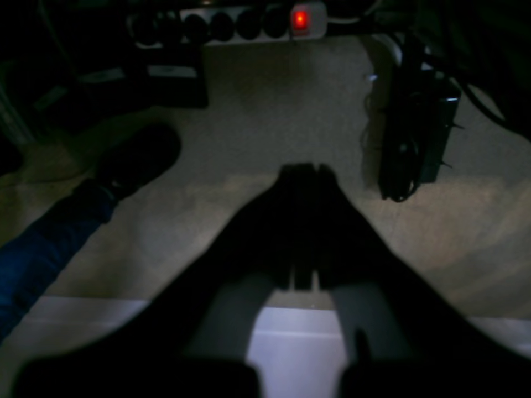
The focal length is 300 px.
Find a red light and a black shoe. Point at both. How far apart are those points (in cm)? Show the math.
Red light: pixel (300, 20), depth: about 43.5 cm
Black shoe: pixel (134, 160), depth: about 65.5 cm
Gap across the image: about 40.1 cm
Depth gap = 65.5 - 43.5 = 22.0 cm
Total distance = sqrt(gap across the image^2 + depth gap^2) = sqrt(40.1^2 + 22.0^2) = 45.7 cm
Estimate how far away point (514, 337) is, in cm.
114.3
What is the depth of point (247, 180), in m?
0.770
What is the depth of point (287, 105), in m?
0.634
